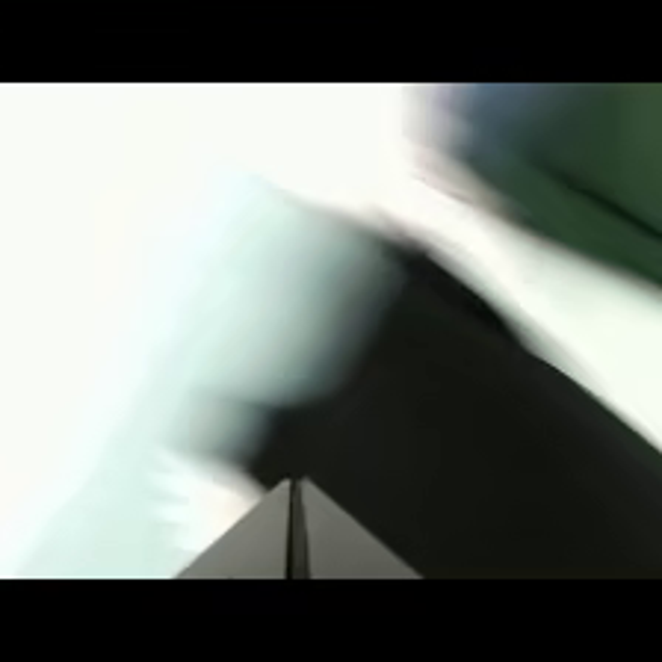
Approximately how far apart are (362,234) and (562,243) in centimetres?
12.1

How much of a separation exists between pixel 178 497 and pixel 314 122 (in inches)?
10.35

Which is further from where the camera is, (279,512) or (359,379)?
(359,379)

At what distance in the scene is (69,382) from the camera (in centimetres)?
46.9

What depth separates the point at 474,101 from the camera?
1.342ft

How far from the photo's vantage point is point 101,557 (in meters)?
0.485

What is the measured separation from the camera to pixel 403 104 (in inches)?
16.36

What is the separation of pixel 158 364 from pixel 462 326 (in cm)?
20.0

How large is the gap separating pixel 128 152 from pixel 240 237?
9.5 centimetres

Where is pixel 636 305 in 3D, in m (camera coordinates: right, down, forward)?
(0.208, -0.037, 0.405)

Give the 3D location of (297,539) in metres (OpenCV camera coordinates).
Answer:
(0.003, 0.046, 0.179)

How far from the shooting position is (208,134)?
438 mm

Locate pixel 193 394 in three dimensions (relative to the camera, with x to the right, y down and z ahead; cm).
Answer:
(-6.3, 1.8, 45.2)

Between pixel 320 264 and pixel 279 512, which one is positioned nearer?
pixel 279 512

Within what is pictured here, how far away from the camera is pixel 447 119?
0.413m

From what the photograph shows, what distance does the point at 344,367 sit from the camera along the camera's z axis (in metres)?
0.434

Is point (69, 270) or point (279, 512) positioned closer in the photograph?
point (279, 512)

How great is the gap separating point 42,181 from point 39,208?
0.059ft

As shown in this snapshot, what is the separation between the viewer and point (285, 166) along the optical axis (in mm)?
431

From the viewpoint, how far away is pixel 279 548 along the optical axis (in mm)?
150

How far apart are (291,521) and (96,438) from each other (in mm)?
329
